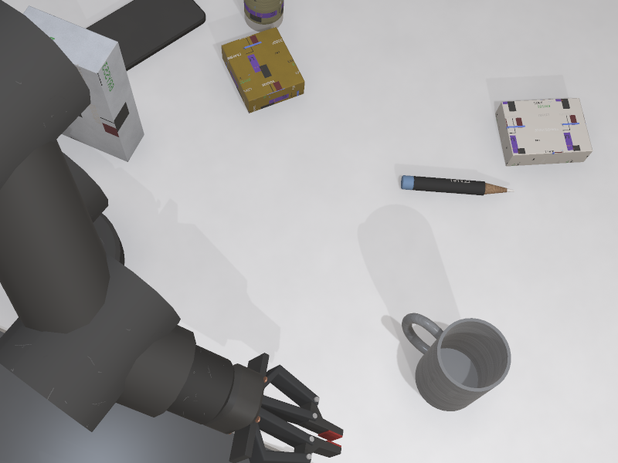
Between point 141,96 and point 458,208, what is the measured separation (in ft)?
1.24

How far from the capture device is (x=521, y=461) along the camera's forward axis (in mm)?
748

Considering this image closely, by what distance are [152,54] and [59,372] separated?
49.0cm

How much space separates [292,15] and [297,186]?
0.23 meters

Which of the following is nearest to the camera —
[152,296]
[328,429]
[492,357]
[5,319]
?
[152,296]

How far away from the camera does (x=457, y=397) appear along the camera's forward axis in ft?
2.29

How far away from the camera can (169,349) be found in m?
0.56

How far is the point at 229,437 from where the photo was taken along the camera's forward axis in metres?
1.47

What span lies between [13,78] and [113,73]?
0.941 feet

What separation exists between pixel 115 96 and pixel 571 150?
1.605ft

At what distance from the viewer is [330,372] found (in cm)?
77.1

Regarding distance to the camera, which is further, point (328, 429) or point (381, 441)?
point (381, 441)

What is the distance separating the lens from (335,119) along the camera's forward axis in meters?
0.88

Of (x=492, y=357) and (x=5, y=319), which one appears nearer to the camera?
(x=492, y=357)

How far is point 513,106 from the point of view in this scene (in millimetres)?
868

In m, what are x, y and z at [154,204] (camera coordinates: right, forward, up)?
(-0.165, 0.829, 0.029)

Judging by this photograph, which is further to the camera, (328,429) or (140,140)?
(140,140)

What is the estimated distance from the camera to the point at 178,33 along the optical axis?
90.4cm

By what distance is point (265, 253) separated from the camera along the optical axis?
815 mm

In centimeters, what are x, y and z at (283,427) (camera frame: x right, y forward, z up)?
(-2.0, 62.3, -15.9)

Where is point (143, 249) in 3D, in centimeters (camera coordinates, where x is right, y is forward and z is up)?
(-17.4, 80.9, -1.9)

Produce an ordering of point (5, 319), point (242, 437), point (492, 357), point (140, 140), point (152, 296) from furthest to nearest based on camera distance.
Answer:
point (140, 140)
point (5, 319)
point (492, 357)
point (242, 437)
point (152, 296)

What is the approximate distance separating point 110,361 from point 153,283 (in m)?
0.27
